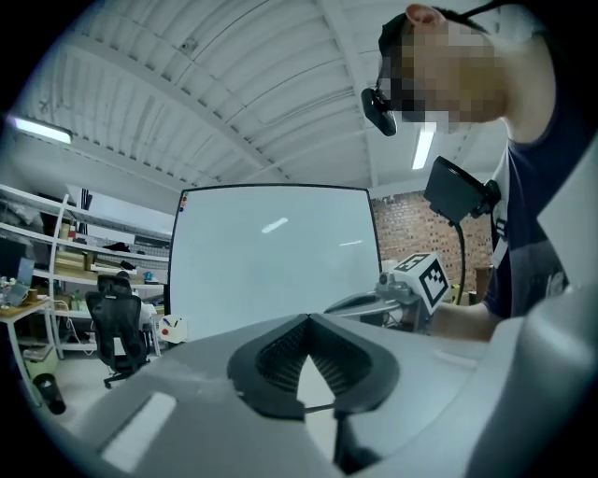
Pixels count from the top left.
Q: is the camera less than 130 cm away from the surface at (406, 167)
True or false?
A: False
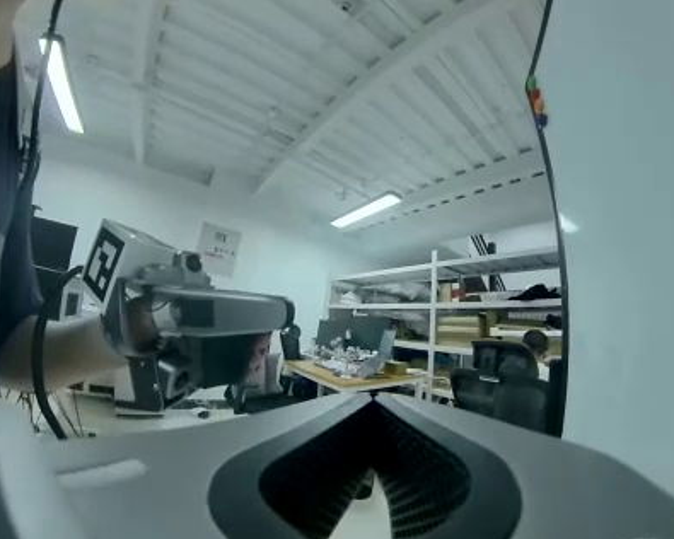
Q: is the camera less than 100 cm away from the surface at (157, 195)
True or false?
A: False
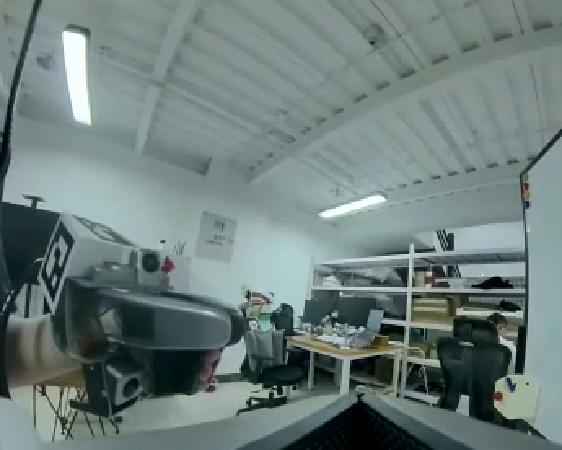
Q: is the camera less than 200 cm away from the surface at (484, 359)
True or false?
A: True
